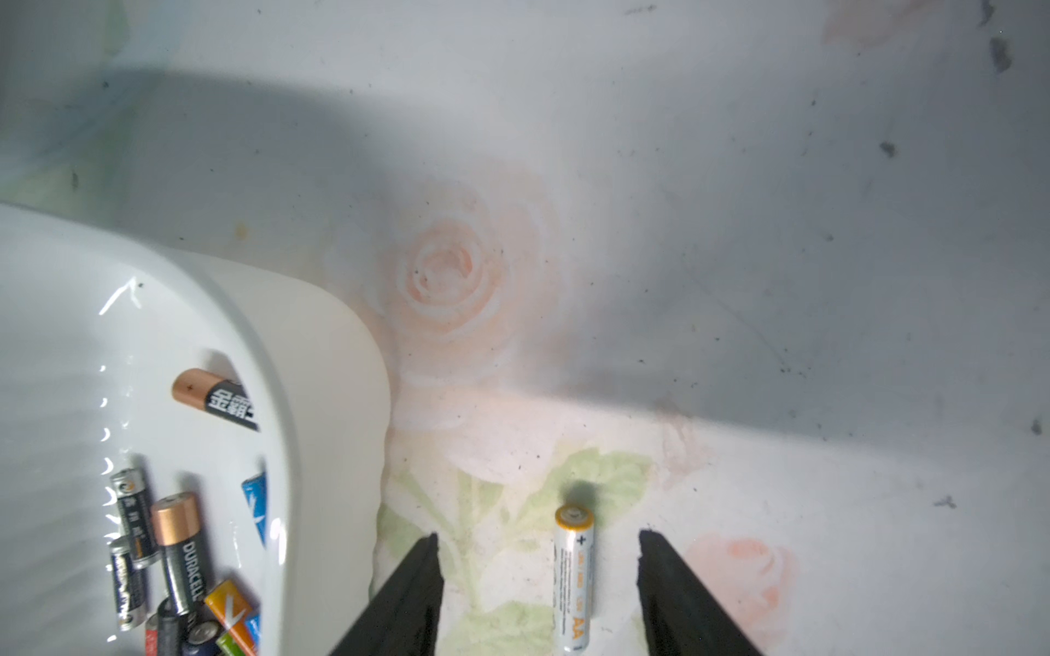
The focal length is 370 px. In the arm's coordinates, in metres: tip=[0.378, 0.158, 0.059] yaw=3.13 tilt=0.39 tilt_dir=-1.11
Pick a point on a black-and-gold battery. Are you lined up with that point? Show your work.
Black-and-gold battery: pixel (176, 517)
Going straight down, the gripper lands at: (552, 464)
Offset right in the picture ≈ -0.167 m
Offset up in the picture ≈ -0.033 m
Picture right, in the arm's axes = (cos(yaw), sin(yaw)) = (cos(3.13), sin(3.13)) = (-1.000, 0.012)
Picture up, in the arm's axes = (-sin(yaw), cos(yaw)) = (-0.012, -1.000)
Move = offset right × picture right + offset up × picture up = -0.167 × (-1.000, 0.012) + (-0.033) × (-0.012, -1.000) = (0.167, 0.031) m
New position = tip + move = (0.378, 0.158) + (0.167, 0.031) = (0.545, 0.189) m
Length of the move = √(0.167² + 0.031²) = 0.170 m
Lined up (within 0.02 m)? 0.170 ≥ 0.02, so no
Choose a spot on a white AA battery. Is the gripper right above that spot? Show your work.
White AA battery: pixel (574, 520)
Going straight down, the gripper lands at: (552, 464)
Offset right in the picture ≈ 0.009 m
Offset up in the picture ≈ -0.015 m
Picture right, in the arm's axes = (cos(yaw), sin(yaw)) = (cos(3.13), sin(3.13)) = (-1.000, 0.012)
Picture up, in the arm's axes = (-sin(yaw), cos(yaw)) = (-0.012, -1.000)
Move = offset right × picture right + offset up × picture up = 0.009 × (-1.000, 0.012) + (-0.015) × (-0.012, -1.000) = (-0.009, 0.015) m
New position = tip + move = (0.378, 0.158) + (-0.009, 0.015) = (0.369, 0.173) m
Length of the move = √((-0.009)² + 0.015²) = 0.017 m
Lined up (within 0.02 m)? 0.017 < 0.02, so yes
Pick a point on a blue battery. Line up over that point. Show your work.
Blue battery: pixel (253, 486)
Going straight down, the gripper lands at: (552, 464)
Offset right in the picture ≈ -0.126 m
Offset up in the picture ≈ -0.015 m
Picture right, in the arm's axes = (cos(yaw), sin(yaw)) = (cos(3.13), sin(3.13)) = (-1.000, 0.012)
Picture up, in the arm's axes = (-sin(yaw), cos(yaw)) = (-0.012, -1.000)
Move = offset right × picture right + offset up × picture up = -0.126 × (-1.000, 0.012) + (-0.015) × (-0.012, -1.000) = (0.126, 0.013) m
New position = tip + move = (0.378, 0.158) + (0.126, 0.013) = (0.504, 0.171) m
Length of the move = √(0.126² + 0.013²) = 0.127 m
Lined up to begin with (within 0.02 m)? 0.127 ≥ 0.02, so no
